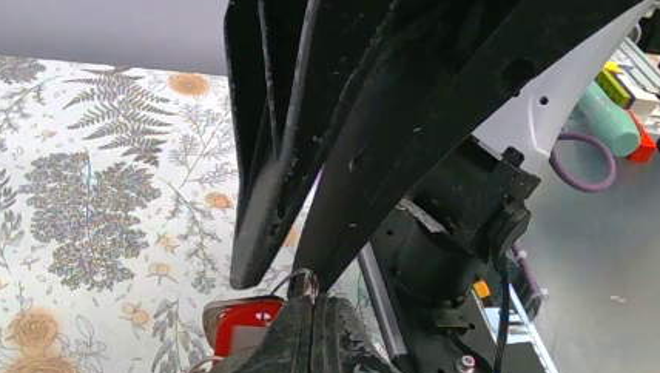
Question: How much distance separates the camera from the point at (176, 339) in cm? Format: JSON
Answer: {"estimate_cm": 44.7}

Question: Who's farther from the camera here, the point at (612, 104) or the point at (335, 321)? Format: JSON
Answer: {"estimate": "point at (612, 104)"}

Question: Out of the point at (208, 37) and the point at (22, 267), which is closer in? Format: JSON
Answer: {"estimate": "point at (22, 267)"}

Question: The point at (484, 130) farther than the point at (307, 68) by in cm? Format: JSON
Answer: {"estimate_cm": 30.0}

